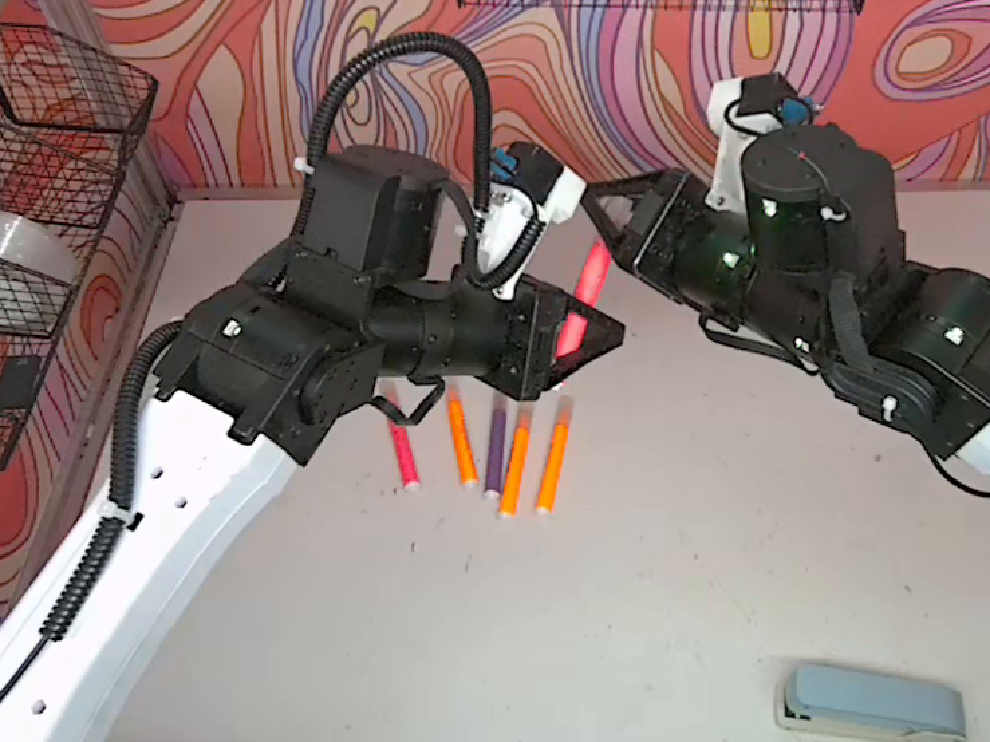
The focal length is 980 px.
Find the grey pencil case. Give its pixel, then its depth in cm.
(864, 702), 79.9 cm
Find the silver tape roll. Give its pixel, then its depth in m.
(6, 268), 0.713 m
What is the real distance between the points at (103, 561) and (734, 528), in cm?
64.2
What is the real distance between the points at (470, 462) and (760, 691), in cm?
34.4
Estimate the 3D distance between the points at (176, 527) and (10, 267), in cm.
39.4
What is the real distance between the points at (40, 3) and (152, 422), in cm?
76.5
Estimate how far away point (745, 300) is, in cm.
53.6
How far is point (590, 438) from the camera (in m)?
1.016
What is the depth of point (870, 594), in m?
0.905
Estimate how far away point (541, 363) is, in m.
0.595
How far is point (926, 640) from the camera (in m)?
0.885
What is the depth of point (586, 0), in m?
1.094
